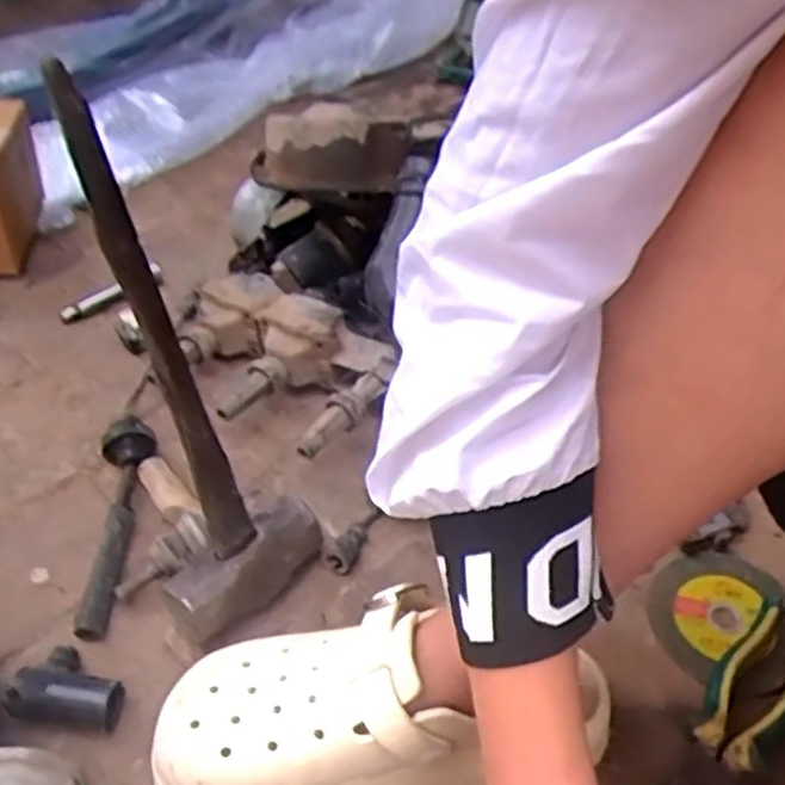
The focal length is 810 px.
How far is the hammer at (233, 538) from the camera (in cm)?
46.7
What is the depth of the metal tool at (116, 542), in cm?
57.9
